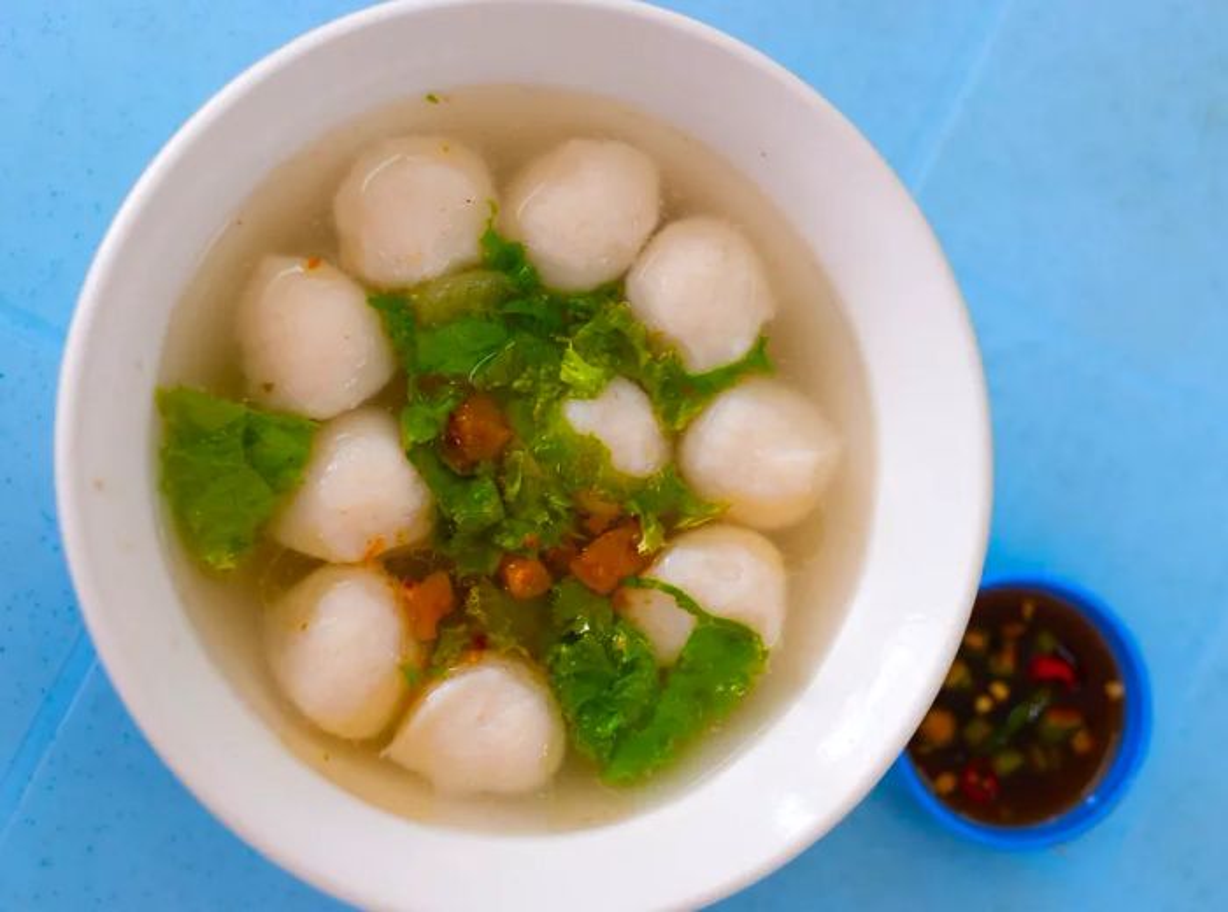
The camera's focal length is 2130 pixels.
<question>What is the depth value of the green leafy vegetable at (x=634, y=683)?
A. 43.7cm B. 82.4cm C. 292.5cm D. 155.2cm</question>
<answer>A</answer>
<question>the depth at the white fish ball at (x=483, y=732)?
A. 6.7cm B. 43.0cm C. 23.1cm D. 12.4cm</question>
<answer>B</answer>
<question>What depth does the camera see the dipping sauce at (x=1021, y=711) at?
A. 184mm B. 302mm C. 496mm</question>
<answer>C</answer>
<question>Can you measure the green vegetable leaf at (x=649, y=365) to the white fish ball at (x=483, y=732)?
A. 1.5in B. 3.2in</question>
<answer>B</answer>
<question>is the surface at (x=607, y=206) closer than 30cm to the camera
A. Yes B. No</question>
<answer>B</answer>
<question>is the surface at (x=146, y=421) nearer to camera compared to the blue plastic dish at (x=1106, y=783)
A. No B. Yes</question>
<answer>B</answer>
